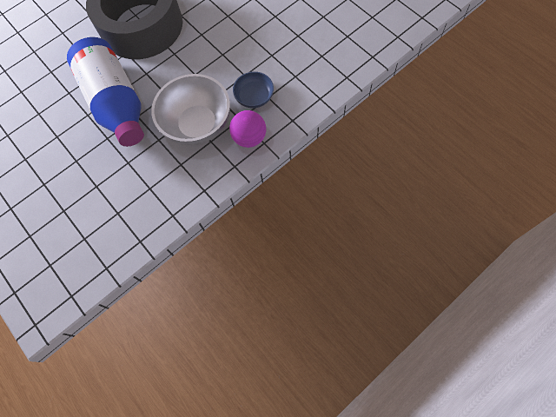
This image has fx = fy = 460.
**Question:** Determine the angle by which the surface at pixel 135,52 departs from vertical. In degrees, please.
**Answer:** 0 degrees

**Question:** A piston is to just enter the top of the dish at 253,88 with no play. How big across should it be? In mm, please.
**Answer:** 48mm

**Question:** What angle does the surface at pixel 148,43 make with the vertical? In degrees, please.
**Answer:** 0 degrees

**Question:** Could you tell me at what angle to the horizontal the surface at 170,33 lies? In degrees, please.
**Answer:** 90 degrees

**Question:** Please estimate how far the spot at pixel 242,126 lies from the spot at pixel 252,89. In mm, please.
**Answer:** 85mm

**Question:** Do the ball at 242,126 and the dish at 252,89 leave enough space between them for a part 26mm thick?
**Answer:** no

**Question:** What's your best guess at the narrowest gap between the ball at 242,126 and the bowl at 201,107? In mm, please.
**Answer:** 5mm

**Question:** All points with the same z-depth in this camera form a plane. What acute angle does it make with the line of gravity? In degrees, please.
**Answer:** 69 degrees

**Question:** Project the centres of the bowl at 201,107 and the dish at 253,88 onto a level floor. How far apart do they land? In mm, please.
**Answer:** 80mm

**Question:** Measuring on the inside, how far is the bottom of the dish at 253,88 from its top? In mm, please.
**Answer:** 11mm

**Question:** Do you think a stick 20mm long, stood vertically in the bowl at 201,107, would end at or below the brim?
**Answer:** yes

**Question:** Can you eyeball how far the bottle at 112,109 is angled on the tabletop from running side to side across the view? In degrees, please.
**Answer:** 61 degrees

